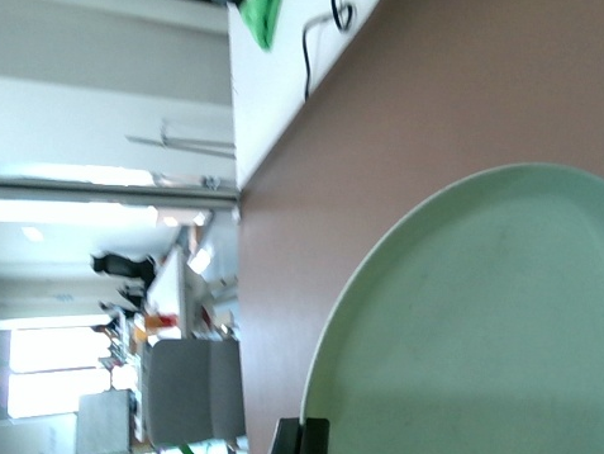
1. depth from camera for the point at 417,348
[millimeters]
approx. 175 mm
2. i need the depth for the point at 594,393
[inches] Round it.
approx. 8 in
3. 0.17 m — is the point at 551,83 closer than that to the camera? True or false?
false
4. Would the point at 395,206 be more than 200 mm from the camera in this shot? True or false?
true
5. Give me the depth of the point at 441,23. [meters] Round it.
approx. 0.45 m
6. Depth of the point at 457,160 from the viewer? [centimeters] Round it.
approx. 42 cm
